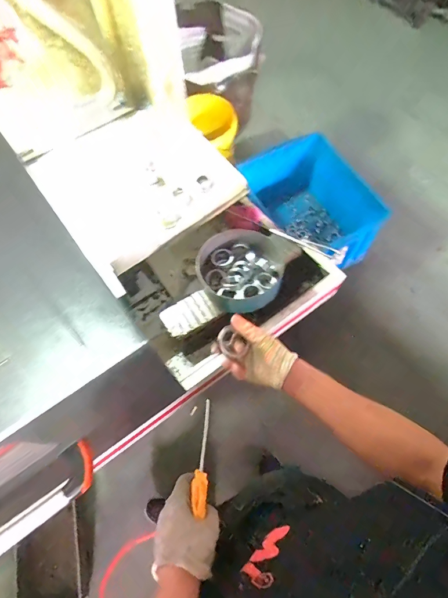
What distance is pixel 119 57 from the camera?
107.0 centimetres

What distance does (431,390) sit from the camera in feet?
5.615

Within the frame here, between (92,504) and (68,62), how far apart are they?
1535 mm

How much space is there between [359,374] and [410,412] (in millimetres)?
343

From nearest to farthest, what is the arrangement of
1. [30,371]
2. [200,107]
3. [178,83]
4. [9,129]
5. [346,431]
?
[30,371] → [346,431] → [178,83] → [9,129] → [200,107]

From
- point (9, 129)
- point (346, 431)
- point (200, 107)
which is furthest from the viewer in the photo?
point (200, 107)

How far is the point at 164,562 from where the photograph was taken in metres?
0.405

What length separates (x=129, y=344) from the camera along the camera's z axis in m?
0.390

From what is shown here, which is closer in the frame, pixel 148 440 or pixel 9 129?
pixel 9 129

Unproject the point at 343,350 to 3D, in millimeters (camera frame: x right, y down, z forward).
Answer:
(697, 300, 1956)

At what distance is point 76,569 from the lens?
1200 millimetres

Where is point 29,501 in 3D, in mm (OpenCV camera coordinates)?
(-350, 364, 603)

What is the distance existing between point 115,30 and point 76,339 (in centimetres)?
106.7

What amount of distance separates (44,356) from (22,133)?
1.021 meters

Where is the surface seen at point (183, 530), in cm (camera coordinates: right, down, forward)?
(-5.1, 29.3, 42.4)

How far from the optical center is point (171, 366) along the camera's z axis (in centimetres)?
86.1

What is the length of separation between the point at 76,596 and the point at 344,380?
157.4 cm

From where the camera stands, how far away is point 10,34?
0.613m

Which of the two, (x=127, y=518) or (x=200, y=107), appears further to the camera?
(x=200, y=107)

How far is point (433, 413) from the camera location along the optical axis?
175.0cm

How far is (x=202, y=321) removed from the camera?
0.801 m

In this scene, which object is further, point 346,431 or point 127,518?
point 127,518

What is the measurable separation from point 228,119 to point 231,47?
65.6cm
